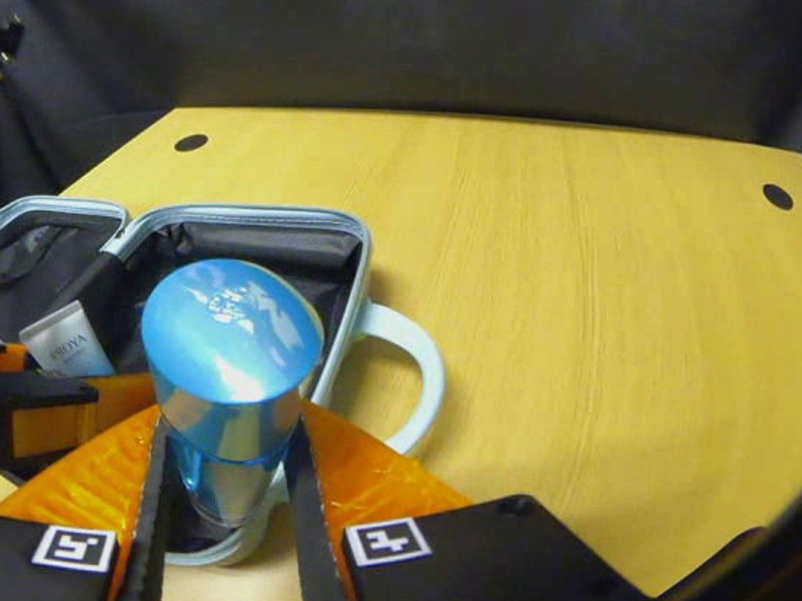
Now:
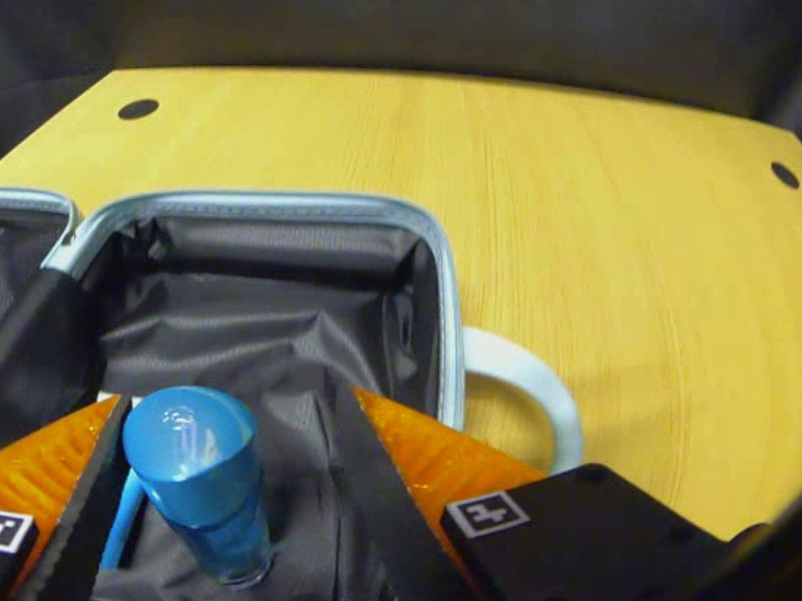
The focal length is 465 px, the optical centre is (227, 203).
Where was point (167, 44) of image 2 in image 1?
[216, 87]
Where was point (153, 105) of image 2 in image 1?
[202, 139]
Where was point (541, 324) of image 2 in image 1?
[469, 316]
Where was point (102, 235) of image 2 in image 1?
[143, 233]
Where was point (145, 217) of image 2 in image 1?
[175, 222]
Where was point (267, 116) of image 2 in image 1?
[290, 149]
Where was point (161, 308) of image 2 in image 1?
hidden
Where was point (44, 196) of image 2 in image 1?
[106, 206]
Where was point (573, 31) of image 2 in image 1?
[560, 66]
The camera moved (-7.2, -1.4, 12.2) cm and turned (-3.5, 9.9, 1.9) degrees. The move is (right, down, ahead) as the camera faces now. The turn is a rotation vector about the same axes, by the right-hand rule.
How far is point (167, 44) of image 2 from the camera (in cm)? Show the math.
Match in image 1: (216, 87)
Lens distortion: too large to triangulate
Estimated depth ≈ 61.9 cm
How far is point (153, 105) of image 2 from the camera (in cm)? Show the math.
Match in image 1: (202, 139)
Lens distortion: too large to triangulate
Estimated depth ≈ 59.1 cm
